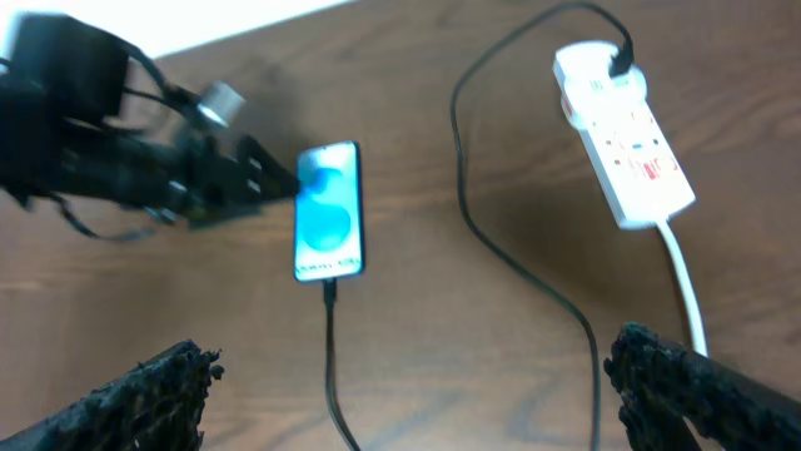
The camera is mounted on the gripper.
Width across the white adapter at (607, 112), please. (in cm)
approx. 6.5cm
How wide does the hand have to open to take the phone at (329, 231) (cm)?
approx. 7.5cm
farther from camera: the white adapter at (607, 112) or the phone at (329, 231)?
the phone
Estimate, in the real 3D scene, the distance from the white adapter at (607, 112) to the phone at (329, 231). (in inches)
approx. 11.5in
